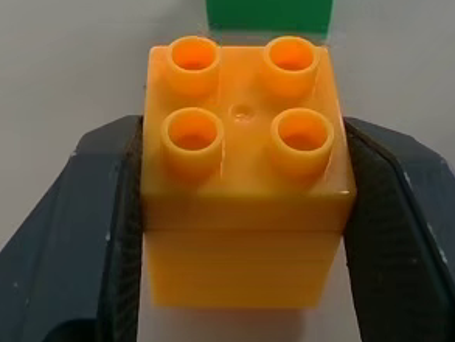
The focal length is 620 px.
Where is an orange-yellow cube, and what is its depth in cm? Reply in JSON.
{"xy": [247, 171], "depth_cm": 8.7}
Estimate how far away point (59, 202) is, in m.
0.071
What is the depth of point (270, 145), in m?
0.086
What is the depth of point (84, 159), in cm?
8.0
